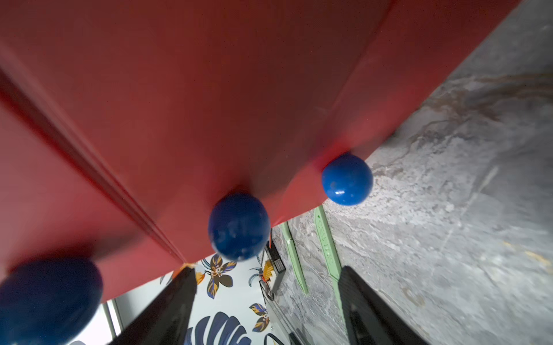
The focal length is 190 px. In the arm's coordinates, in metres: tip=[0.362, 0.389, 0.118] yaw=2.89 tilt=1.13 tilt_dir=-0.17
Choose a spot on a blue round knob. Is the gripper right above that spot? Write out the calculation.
Blue round knob: at (50, 292)
Where the gripper would land: (407, 212)
Gap right in the picture ≈ -0.010 m
Gap up in the picture ≈ 0.028 m, ignoring height (the point only appears below the landing spot because of the viewpoint)
Picture right, in the arm's axes = (cos(yaw), sin(yaw)) = (cos(2.89), sin(2.89)) = (-0.969, 0.249)
Picture up, in the arm's axes = (-sin(yaw), cos(yaw)) = (-0.249, -0.969)
Move = gap right * picture right + gap up * picture up = -0.010 * (-0.969, 0.249) + 0.028 * (-0.249, -0.969) = (0.003, -0.030) m
Target = tip + move = (0.362, 0.389) + (0.003, -0.030) = (0.365, 0.359) m
Length of the move = sqrt(0.003^2 + (-0.030)^2) = 0.030 m
Lined up (within 0.02 m)? 0.030 >= 0.02, so no
